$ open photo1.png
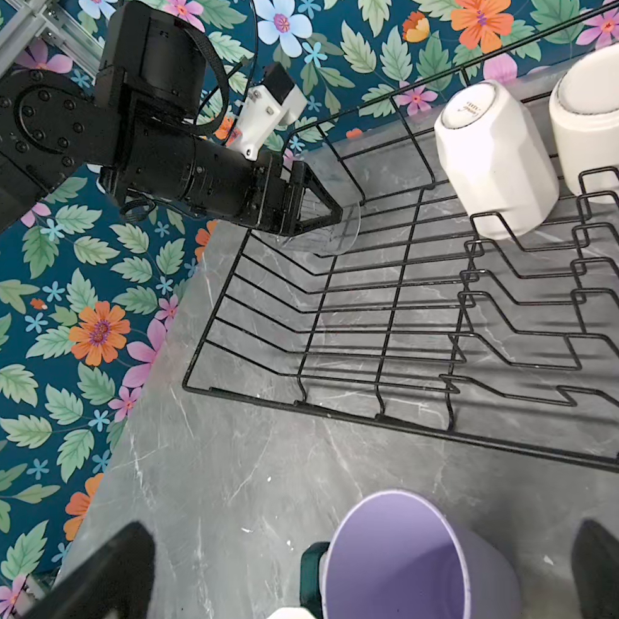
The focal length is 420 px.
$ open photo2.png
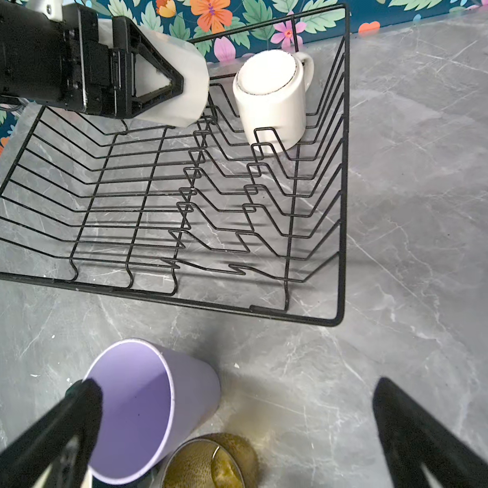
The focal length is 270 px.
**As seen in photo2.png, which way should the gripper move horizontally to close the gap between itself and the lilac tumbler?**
left

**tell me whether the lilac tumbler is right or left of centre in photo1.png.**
right

